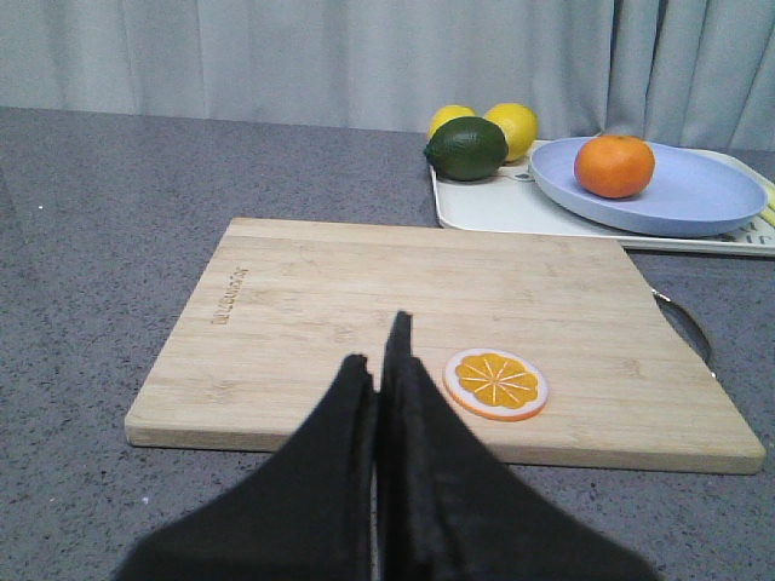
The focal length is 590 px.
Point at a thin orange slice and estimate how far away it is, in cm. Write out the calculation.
Location: (491, 381)
Edges: (444, 367), (546, 401)
Apparent size = sqrt((546 - 444)^2 + (401 - 367)^2) = 108 px
Real size: about 5.8 cm
Depth = focal length * real size / apparent size = 590 * 5.8 / 108 = 31.7 cm
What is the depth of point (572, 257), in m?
0.479
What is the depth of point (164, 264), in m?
0.464
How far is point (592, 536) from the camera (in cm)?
6.4
